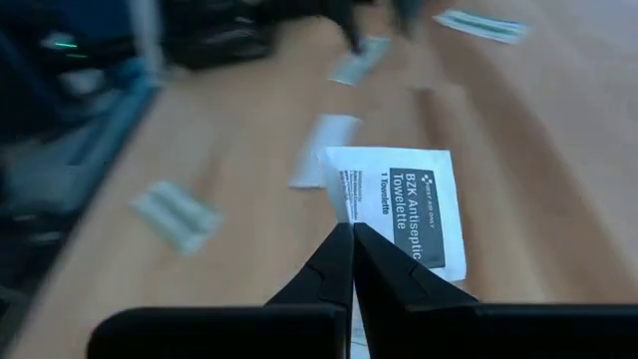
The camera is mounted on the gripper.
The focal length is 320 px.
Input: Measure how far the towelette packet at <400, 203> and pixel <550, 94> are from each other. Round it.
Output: 23 centimeters.
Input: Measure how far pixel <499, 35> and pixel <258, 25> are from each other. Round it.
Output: 27 centimeters.
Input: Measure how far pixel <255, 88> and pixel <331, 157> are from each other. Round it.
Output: 29 centimeters.
